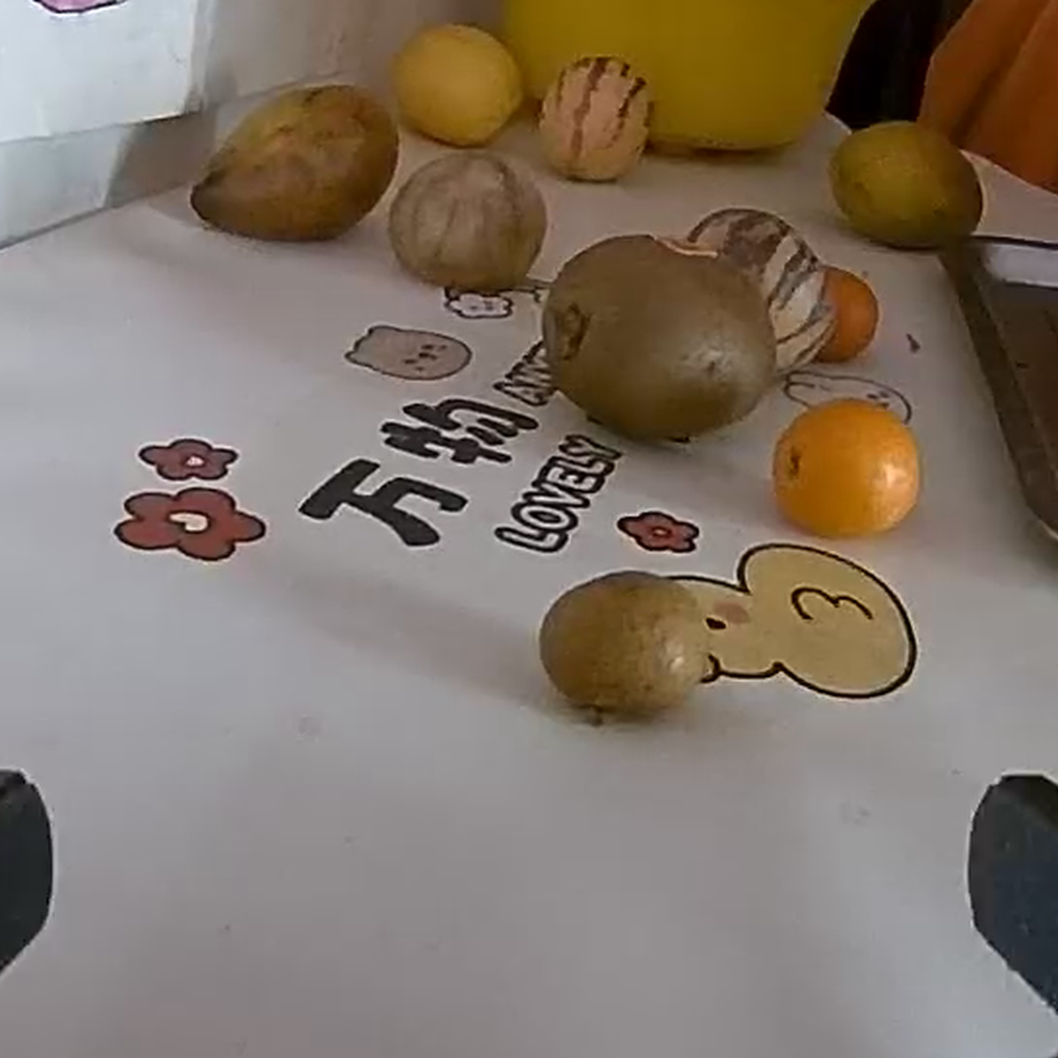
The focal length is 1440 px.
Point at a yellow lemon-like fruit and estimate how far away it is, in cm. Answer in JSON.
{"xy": [459, 86], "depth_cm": 63.5}
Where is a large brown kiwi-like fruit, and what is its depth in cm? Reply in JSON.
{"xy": [664, 348], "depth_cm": 35.4}
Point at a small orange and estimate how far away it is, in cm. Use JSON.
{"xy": [847, 462], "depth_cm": 33.1}
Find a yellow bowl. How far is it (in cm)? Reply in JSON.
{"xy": [740, 51], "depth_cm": 65.6}
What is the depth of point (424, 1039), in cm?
18.3
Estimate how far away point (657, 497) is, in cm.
34.8
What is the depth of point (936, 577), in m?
0.33
